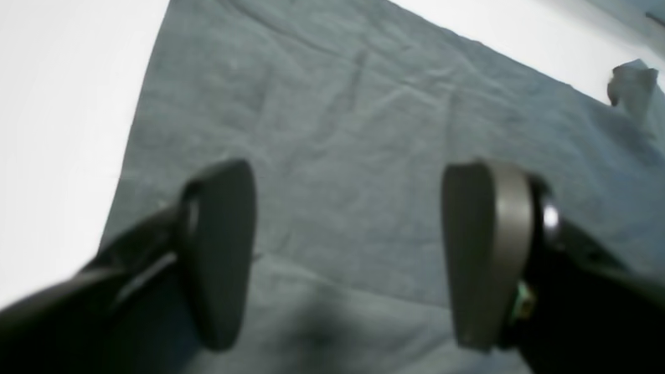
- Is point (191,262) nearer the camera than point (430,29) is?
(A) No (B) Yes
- B
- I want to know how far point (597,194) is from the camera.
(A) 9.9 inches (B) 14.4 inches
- B
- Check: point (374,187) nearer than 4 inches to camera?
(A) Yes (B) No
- B
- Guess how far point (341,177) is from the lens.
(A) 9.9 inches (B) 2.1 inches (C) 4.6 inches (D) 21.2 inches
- A
